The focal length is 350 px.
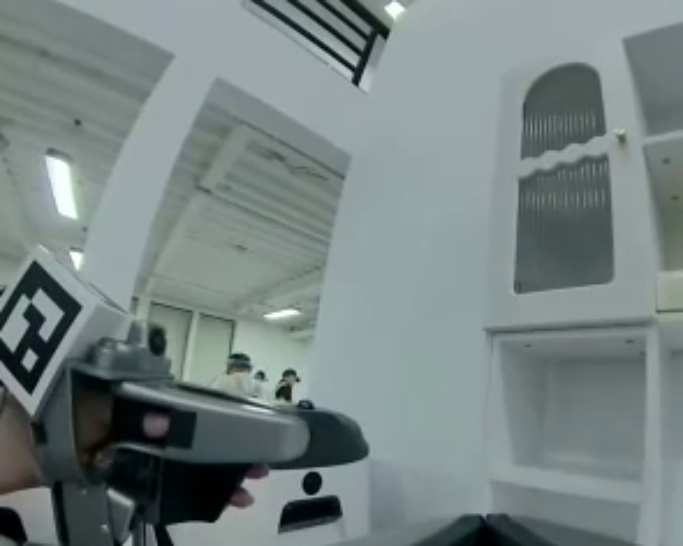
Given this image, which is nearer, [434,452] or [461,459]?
[461,459]

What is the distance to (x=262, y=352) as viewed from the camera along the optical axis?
6.626 m

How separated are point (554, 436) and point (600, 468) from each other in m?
0.126

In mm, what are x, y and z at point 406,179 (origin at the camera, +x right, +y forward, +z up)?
(249, 1454, 389)

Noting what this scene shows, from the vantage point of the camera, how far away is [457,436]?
835 millimetres

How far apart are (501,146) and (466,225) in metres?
0.400

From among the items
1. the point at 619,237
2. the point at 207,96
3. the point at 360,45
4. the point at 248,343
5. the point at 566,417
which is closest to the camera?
the point at 619,237

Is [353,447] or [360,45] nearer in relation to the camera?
[353,447]

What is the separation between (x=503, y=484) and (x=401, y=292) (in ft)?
2.652

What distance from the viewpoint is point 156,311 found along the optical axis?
6542 mm

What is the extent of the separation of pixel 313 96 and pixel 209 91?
52.3 centimetres

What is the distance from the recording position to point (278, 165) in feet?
8.944

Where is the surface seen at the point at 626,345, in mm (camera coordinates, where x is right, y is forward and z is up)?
(440, 419, -101)

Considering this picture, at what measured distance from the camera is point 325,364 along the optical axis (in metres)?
1.551

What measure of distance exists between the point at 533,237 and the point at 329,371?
113.6cm

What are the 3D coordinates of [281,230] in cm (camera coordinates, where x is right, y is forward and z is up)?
(-60.0, 373.6, 42.6)

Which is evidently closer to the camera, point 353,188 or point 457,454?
point 457,454

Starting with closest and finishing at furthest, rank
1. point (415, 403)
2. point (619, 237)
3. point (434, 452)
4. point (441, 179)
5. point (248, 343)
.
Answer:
point (619, 237) < point (434, 452) < point (415, 403) < point (441, 179) < point (248, 343)

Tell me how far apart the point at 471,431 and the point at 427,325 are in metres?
0.372

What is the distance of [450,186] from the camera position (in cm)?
119.9

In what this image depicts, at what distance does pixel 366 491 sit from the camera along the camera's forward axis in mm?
818

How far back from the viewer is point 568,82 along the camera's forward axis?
0.597m

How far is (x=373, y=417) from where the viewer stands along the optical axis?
3.807 feet
